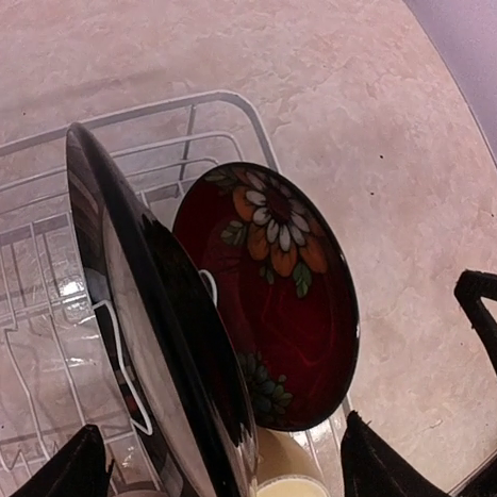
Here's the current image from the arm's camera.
Q1. Advancing 70 millimetres: do the gripper fingertips pass the plate at pixel (249, 228)? True or false?
A1. False.

Q2. gripper close to the plate at pixel (249, 228): should it move right or left to back off?
A2. Left.

